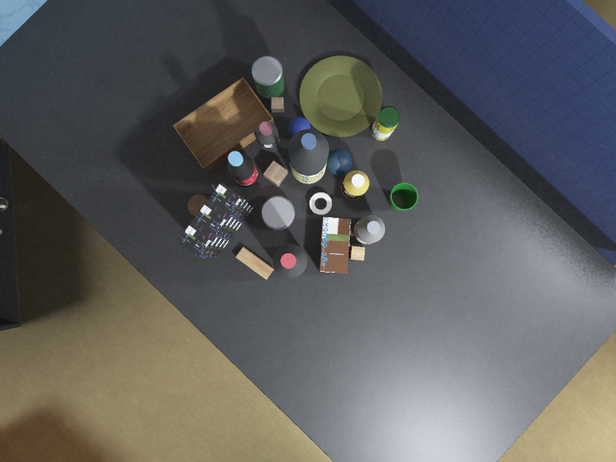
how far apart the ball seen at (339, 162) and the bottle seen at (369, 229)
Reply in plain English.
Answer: Looks like 0.7 ft.
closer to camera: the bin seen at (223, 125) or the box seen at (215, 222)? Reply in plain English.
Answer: The box, by the look of it.
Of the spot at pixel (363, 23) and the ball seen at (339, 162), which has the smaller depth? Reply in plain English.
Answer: Closer: the ball seen at (339, 162)
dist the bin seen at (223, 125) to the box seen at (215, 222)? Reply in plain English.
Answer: roughly 1.1 ft
